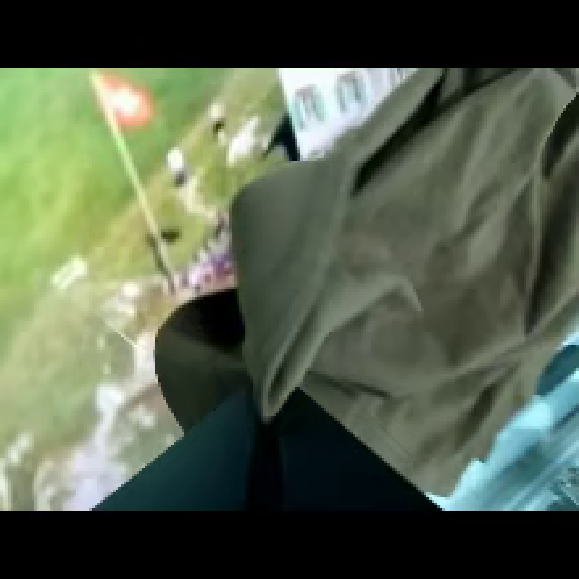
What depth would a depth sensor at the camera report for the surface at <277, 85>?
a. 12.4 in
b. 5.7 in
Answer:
a
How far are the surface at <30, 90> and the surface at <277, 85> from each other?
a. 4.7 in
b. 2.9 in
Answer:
a
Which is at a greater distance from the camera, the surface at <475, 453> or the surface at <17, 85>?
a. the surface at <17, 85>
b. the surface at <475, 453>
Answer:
b
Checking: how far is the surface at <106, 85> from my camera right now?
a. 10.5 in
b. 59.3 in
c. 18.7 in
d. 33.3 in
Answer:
a
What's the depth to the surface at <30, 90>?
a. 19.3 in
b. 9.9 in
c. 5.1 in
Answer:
b
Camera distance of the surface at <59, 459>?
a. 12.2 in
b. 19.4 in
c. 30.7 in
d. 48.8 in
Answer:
a
